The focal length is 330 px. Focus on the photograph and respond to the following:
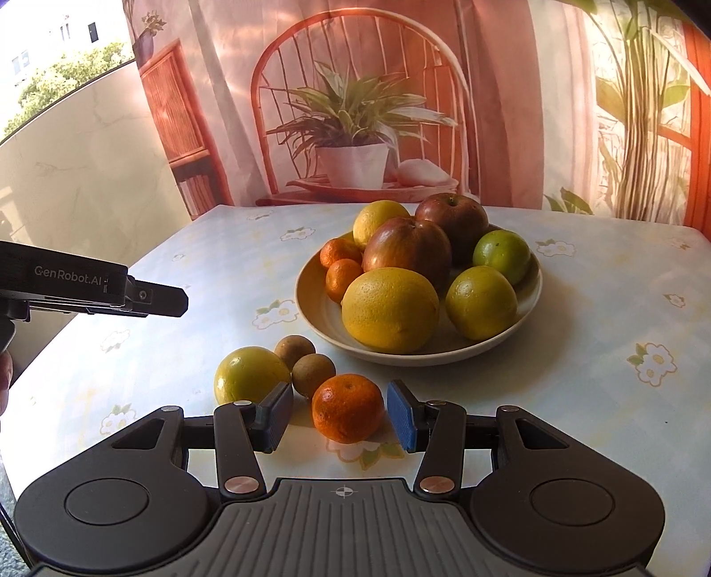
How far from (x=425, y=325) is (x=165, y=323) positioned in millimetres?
280

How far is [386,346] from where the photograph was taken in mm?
201

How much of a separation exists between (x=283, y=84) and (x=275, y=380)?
571mm

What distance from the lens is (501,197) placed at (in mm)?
504

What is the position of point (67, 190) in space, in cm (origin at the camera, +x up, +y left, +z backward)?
(38.3, 88.3, -75.4)

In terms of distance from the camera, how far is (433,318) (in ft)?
0.656

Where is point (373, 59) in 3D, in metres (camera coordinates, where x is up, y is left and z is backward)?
(0.405, -0.055, -0.427)

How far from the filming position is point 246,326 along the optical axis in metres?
0.297

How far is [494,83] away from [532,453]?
0.531 meters

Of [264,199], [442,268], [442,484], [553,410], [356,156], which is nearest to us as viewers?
[442,484]

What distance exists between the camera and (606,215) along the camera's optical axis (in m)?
0.422

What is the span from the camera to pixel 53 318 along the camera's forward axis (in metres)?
0.824

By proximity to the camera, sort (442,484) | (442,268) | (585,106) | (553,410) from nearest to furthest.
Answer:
1. (442,484)
2. (553,410)
3. (442,268)
4. (585,106)

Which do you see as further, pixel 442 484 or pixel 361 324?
pixel 361 324

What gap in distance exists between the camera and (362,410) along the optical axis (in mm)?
168

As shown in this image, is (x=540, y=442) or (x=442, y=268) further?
(x=442, y=268)

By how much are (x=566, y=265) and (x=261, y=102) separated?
60.1 centimetres

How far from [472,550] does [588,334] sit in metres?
0.225

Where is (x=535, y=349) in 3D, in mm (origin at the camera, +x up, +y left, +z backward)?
(-28, -135, -202)

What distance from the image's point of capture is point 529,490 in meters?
0.050

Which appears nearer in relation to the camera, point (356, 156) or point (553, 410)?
point (553, 410)

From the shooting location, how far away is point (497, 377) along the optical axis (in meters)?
0.193

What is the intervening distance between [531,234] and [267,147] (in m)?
0.540
